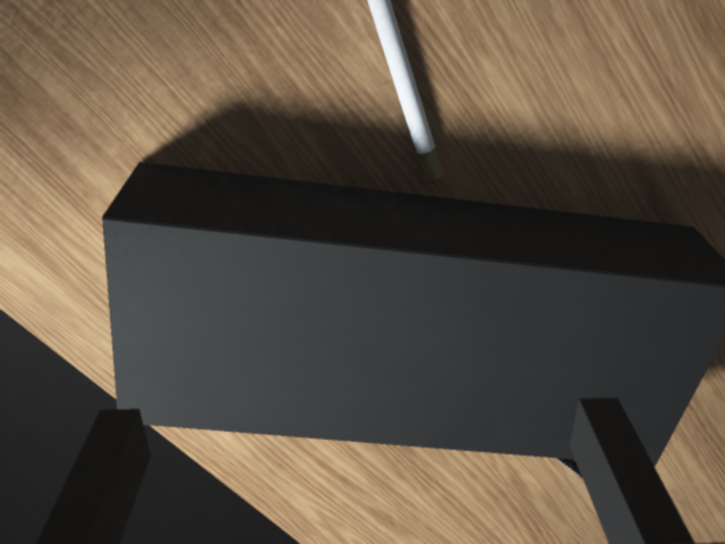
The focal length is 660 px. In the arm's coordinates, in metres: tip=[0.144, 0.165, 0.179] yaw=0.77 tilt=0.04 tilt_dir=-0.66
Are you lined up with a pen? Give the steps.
Pen: at (406, 87)
Spot straight below the gripper: (351, 131)
Gap right in the picture ≈ 0.021 m
Gap up in the picture ≈ 0.020 m
Picture right, in the arm's axes = (cos(yaw), sin(yaw)) = (cos(0.77), sin(0.77)) = (0.718, 0.696)
Picture up, in the arm's axes = (-sin(yaw), cos(yaw)) = (-0.696, 0.718)
Move = gap right × picture right + gap up × picture up = 0.021 × (0.718, 0.696) + 0.020 × (-0.696, 0.718) = (0.001, 0.029) m
New position = tip + move = (0.144, 0.165) + (0.001, 0.029) = (0.145, 0.194) m
Distance to move = √(0.001² + 0.029²) = 0.029 m
Lined up (within 0.02 m)? 0.029 ≥ 0.02, so no
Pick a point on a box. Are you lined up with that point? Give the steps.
Box: at (399, 314)
Spot straight below the gripper: (351, 131)
Gap right in the picture ≈ 0.016 m
Gap up in the picture ≈ -0.058 m
Picture right, in the arm's axes = (cos(yaw), sin(yaw)) = (cos(0.77), sin(0.77)) = (0.718, 0.696)
Picture up, in the arm's axes = (-sin(yaw), cos(yaw)) = (-0.696, 0.718)
Move = gap right × picture right + gap up × picture up = 0.016 × (0.718, 0.696) + (-0.058) × (-0.696, 0.718) = (0.052, -0.031) m
New position = tip + move = (0.144, 0.165) + (0.052, -0.031) = (0.196, 0.134) m
Distance to move = √(0.052² + (-0.031)²) = 0.061 m
Lined up (within 0.02 m)? 0.061 ≥ 0.02, so no
